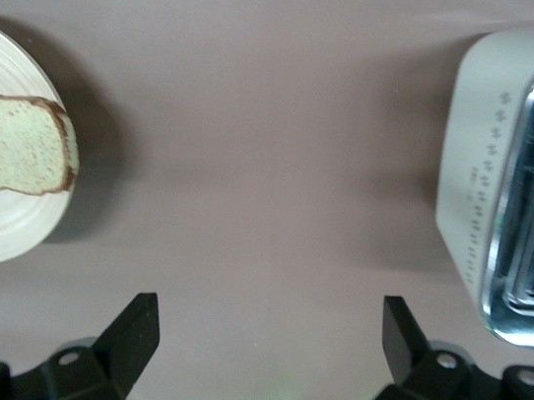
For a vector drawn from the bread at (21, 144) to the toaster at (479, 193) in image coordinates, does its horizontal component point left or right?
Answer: Right
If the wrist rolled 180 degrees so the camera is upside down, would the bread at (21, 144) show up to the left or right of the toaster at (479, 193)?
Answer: Right
